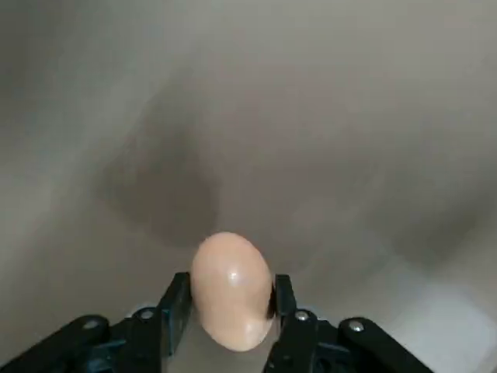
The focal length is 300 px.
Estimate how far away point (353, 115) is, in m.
0.19
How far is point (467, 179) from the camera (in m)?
0.21
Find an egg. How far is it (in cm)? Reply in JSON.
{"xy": [231, 279], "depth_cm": 13.0}
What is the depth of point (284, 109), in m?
0.18
